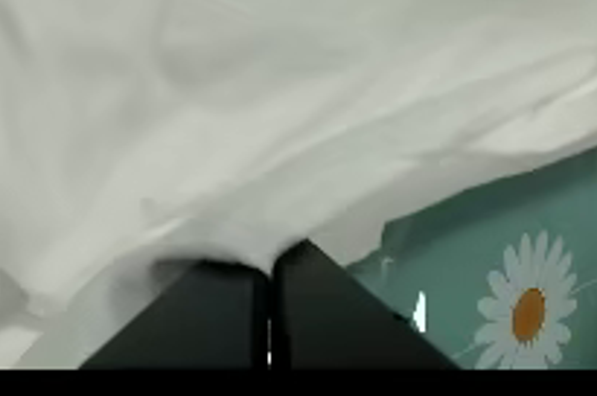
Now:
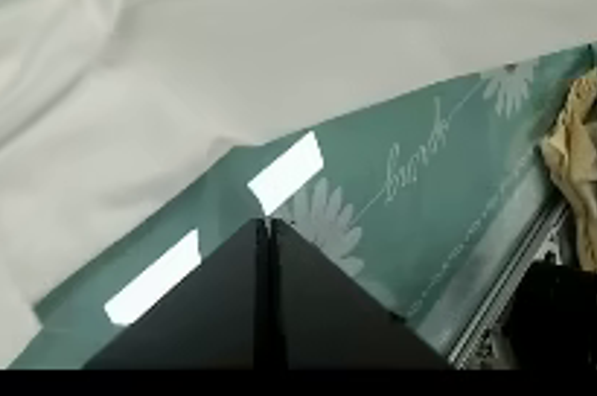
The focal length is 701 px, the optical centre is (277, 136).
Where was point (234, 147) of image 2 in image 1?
[510, 175]
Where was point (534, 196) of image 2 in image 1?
out of view
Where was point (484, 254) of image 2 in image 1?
out of view
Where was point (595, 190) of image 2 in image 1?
out of view
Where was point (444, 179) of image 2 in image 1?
out of view
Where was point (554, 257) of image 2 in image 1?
out of view
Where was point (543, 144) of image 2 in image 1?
out of view
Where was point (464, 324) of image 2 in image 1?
out of view
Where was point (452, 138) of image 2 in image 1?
out of view
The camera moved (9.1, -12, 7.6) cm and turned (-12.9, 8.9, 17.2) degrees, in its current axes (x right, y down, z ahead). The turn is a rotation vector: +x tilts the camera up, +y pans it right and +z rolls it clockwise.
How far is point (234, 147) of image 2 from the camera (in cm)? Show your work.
In image 1: (510, 175)
Lens distortion: small
Corrected for the turn = (510, 175) rotated by (12.9, -8.9, -17.2) degrees = (377, -34)
Shift in y = -34 − 147 = -181 px
Pixels from centre = -34 − 136 = -170 px
Depth = (focal length × move down − pixels from centre × move ahead) ÷ shift = (701 × (-12) − (-170) × 7.6) ÷ (-181) = (-8412 − (-1292)) ÷ (-181) = -7120 ÷ (-181) = 39.3 cm
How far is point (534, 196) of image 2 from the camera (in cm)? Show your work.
In image 1: out of view, so can't triangulate
Depth ≈ 69.6 cm
